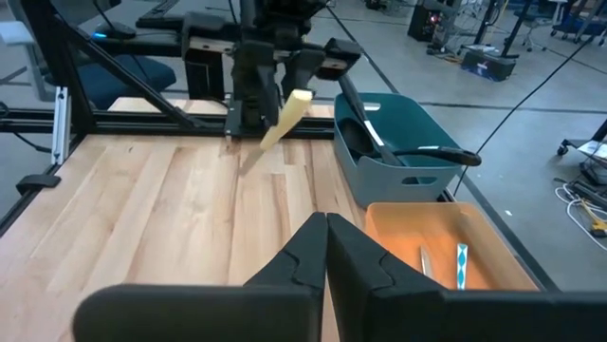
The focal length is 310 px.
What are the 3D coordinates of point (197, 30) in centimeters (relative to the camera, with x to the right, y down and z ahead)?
(-9.0, -12.5, 26.9)

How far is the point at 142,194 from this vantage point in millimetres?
541

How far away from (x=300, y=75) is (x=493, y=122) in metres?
3.184

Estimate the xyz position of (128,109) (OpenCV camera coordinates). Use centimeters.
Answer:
(-42.1, -15.4, 74.8)

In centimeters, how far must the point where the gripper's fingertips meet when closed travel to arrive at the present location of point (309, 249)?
3.5

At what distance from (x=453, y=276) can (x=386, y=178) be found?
179mm

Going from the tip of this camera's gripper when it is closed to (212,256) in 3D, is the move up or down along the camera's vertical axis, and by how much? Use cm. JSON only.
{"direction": "down", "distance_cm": 10.5}

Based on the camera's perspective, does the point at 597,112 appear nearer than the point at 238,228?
No

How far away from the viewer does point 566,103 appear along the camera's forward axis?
3.389 m

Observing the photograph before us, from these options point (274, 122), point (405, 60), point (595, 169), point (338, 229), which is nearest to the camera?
point (338, 229)

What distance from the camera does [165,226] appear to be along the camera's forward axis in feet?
1.604

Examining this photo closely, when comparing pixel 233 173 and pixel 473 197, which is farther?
pixel 473 197

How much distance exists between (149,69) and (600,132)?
10.807 feet

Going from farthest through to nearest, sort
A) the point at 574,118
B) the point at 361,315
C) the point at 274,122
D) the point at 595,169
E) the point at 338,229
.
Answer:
the point at 574,118, the point at 595,169, the point at 274,122, the point at 338,229, the point at 361,315

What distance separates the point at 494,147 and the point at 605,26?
4959 millimetres

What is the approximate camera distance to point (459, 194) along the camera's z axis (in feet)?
6.556

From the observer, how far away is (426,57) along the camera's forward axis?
14.118 feet

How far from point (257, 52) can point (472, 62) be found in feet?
14.898

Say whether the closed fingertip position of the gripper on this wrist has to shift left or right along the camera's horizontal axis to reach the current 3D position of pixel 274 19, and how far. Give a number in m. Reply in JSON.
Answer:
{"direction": "left", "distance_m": 0.036}

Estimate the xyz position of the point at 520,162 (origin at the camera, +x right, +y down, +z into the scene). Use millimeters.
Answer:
(1702, -77, 2361)

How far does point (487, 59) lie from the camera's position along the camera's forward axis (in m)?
3.830

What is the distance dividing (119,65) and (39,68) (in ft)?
4.157

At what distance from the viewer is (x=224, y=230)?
49.5 centimetres

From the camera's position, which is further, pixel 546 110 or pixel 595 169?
pixel 546 110

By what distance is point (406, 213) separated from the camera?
1.617 feet

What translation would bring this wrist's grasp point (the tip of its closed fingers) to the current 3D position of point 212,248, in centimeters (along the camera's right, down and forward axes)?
(-14.3, 9.6, 35.6)

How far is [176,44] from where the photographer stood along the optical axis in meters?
1.022
